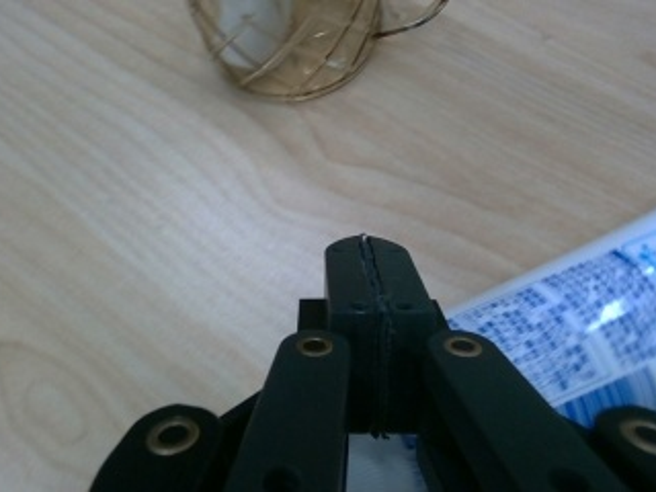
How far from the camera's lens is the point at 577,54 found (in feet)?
0.572

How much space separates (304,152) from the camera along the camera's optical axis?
16.5 centimetres

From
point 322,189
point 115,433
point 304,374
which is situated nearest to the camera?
point 304,374

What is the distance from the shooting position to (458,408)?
60mm

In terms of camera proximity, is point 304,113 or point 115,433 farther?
point 304,113

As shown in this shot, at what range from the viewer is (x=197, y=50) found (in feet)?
0.624

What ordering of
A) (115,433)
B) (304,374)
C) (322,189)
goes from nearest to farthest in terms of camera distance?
(304,374) < (115,433) < (322,189)

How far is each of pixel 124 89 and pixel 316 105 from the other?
3.24 inches

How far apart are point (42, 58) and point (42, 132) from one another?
0.043 meters

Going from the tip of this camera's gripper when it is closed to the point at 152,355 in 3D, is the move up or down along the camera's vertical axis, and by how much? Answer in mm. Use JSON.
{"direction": "down", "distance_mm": 26}

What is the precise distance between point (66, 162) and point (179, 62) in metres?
0.062

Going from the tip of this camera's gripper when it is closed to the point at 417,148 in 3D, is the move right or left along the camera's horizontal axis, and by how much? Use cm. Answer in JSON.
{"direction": "right", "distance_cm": 2.4}

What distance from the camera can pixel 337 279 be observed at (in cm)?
9.1

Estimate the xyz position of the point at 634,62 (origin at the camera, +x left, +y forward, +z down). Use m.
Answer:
(-0.118, 0.171, -0.071)

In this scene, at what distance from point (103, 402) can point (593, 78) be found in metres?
0.205

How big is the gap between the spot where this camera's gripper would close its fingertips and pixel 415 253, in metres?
0.039

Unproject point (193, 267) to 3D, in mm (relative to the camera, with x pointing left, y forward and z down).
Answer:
(45, 149, 7)

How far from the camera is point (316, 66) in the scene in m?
0.163

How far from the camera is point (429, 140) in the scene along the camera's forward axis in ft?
0.534

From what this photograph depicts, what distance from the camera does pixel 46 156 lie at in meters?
0.173

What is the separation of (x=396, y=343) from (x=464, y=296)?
65 mm

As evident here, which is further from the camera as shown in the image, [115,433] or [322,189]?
[322,189]

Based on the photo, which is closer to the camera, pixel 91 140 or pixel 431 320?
pixel 431 320

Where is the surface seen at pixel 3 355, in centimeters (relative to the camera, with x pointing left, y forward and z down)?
(10.5, 14.1, 3.5)

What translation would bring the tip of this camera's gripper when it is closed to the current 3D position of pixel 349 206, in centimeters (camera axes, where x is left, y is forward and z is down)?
(0.1, 4.2, -2.2)

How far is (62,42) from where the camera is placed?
199 mm

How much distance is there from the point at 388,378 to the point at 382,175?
92 mm
